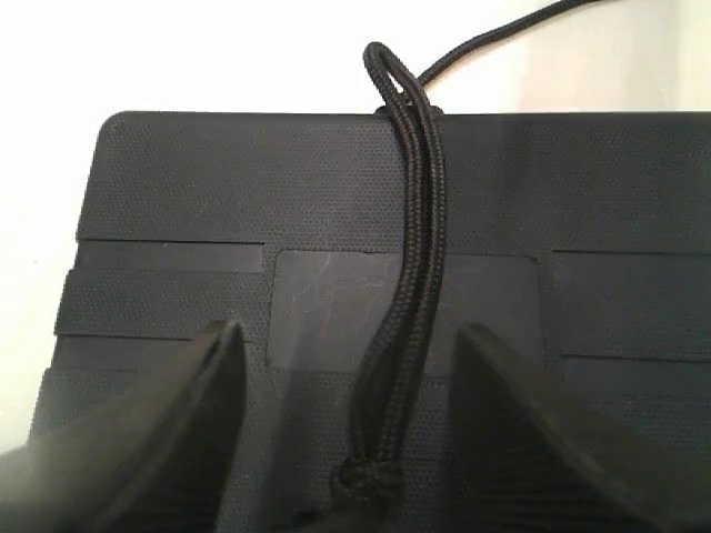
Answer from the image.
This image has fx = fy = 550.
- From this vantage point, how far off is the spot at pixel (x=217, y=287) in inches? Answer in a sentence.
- Looking through the camera, the spot at pixel (x=217, y=287) is about 8.2 inches away.
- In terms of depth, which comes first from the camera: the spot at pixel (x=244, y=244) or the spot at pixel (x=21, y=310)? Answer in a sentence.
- In this photo, of the spot at pixel (x=244, y=244) and the spot at pixel (x=21, y=310), the one closer to the camera is the spot at pixel (x=244, y=244).
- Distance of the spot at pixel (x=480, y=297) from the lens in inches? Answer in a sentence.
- The spot at pixel (x=480, y=297) is at a depth of 7.9 inches.
